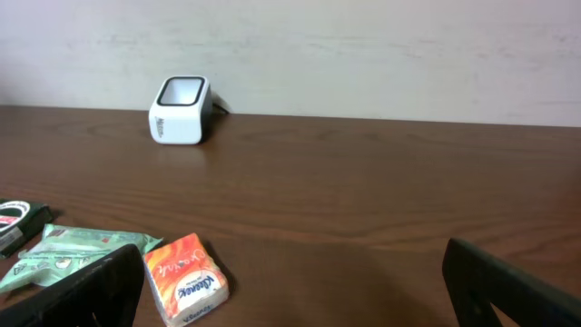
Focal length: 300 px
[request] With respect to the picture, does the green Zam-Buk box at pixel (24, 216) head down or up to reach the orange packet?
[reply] down
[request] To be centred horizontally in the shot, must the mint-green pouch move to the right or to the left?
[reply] right
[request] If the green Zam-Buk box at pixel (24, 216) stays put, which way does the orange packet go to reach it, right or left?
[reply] left
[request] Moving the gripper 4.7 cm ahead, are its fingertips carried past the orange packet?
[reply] no
